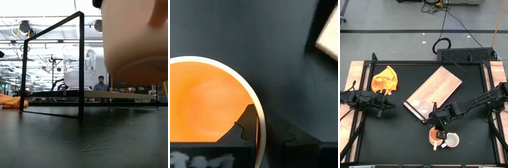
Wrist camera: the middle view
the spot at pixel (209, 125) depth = 5.4 inches
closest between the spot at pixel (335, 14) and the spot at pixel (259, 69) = The spot at pixel (335, 14)
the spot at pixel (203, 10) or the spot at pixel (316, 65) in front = The spot at pixel (316, 65)
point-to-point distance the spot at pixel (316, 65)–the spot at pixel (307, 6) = 3.0 inches
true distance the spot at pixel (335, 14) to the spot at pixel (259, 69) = 4.2 inches
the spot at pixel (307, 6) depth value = 7.9 inches
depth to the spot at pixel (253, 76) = 8.6 inches
